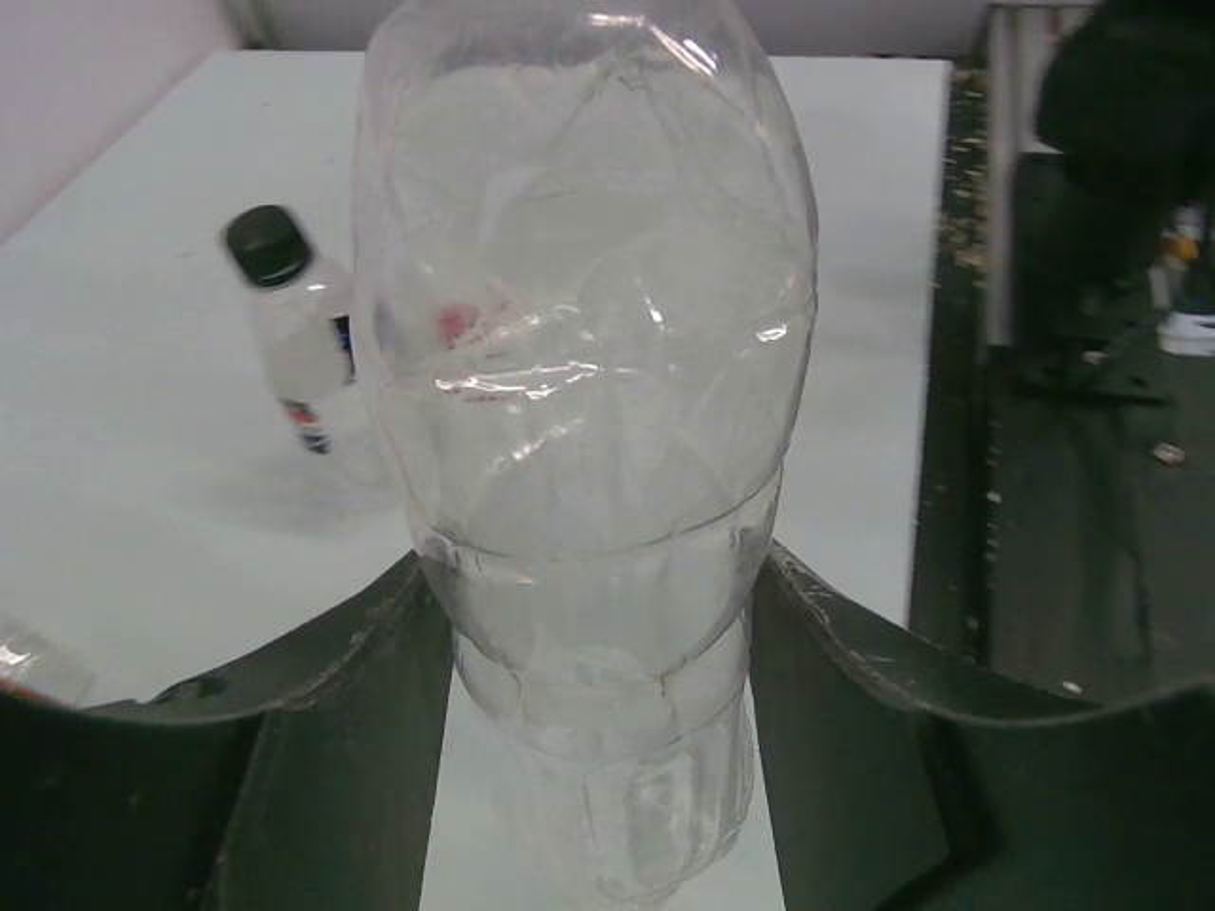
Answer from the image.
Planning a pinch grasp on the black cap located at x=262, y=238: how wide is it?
2.6 cm.
